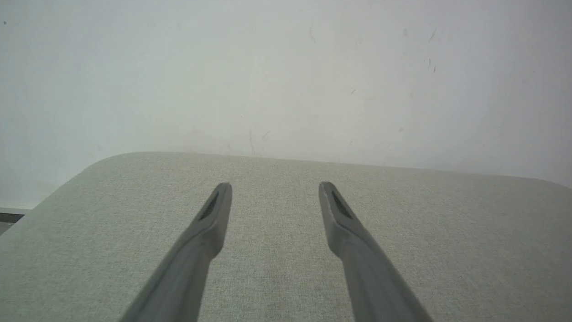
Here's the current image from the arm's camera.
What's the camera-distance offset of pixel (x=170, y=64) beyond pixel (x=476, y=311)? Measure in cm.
Around 29.3 cm deeper.
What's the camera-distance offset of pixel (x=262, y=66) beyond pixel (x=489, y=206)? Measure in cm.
Around 17.0 cm deeper.
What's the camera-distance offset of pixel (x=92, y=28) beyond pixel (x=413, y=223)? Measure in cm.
Around 15.0 cm deeper.
